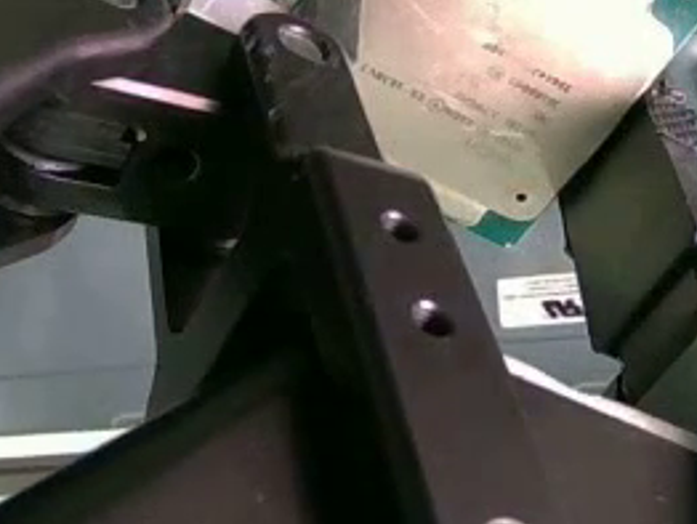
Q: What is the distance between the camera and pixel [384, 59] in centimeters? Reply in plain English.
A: That's 14.7 centimetres.
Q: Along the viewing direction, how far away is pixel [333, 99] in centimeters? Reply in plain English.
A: 10.9 centimetres from the camera.
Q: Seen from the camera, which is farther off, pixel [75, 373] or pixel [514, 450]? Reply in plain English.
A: I'd go with pixel [75, 373].
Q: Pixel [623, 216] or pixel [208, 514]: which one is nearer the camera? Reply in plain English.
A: Pixel [208, 514] is in front.
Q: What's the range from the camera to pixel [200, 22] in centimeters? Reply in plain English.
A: Estimated at 12.1 centimetres.
